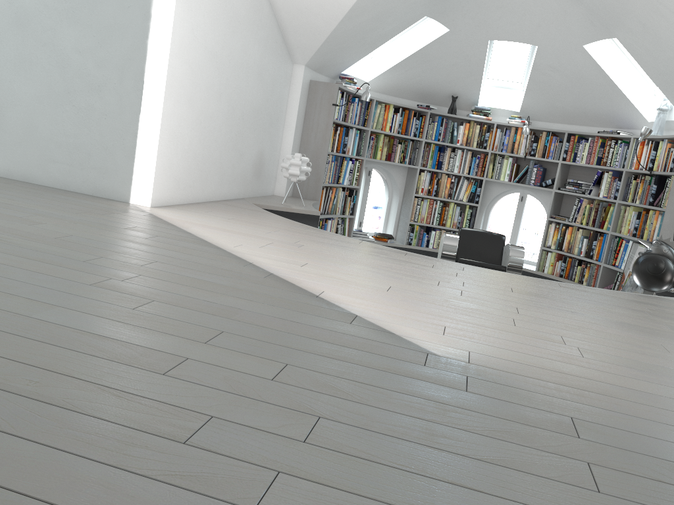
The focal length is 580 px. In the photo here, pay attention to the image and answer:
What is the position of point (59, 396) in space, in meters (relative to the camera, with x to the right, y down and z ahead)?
(-0.59, 0.34, 1.24)

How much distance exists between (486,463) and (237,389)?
1.97 feet

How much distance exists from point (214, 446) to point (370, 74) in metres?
6.94

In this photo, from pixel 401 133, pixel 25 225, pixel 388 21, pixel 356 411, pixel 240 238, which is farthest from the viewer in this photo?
pixel 401 133

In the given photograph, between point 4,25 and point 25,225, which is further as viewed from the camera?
point 4,25

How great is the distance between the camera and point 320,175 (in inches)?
268

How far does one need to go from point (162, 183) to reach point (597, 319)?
9.85 ft

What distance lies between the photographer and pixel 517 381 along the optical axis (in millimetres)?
1822

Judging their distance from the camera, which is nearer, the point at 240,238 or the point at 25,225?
the point at 25,225

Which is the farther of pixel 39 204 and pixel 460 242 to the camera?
pixel 460 242

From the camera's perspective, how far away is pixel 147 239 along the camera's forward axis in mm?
3030

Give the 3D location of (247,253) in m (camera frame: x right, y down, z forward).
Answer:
(-0.47, 0.10, 3.10)

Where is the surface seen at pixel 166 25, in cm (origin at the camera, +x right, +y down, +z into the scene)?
(-117, -143, 398)

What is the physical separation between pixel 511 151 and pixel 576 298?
491 centimetres

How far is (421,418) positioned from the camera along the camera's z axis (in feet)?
4.71

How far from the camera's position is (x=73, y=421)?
115 cm

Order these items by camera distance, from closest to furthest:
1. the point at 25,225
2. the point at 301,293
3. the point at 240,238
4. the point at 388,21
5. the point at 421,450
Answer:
the point at 421,450 → the point at 301,293 → the point at 25,225 → the point at 240,238 → the point at 388,21

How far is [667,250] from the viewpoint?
454 cm

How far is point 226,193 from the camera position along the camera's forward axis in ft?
17.7

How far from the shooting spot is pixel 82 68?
4157mm

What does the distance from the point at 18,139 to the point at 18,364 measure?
3549 millimetres

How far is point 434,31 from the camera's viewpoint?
700 centimetres

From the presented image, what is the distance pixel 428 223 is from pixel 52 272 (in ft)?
21.4
